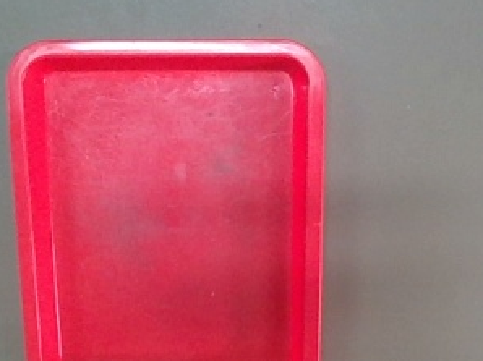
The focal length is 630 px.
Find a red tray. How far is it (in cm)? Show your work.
Location: (167, 159)
Edge pixels: (18, 228), (321, 225)
Size in pixels = √((321 - 18)² + (228 - 225)²) = 303 px
True size ≈ 26.2 cm
Distance from the camera = focal length × true size / size in pixels = 630 × 26.2 / 303 = 54.5 cm
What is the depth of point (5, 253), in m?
0.573
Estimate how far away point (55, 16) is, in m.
0.534
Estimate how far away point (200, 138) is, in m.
0.556
